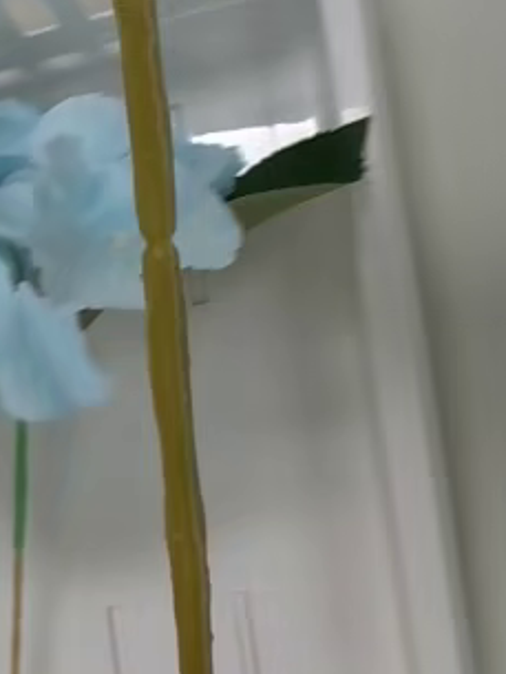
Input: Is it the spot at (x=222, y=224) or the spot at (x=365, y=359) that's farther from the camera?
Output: spot at (x=365, y=359)
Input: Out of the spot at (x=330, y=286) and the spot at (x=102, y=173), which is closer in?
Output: spot at (x=102, y=173)
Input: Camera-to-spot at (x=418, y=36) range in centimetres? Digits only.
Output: 33.4
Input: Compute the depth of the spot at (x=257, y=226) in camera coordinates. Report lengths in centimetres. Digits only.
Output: 32.2
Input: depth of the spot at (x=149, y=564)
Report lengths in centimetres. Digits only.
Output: 30.6
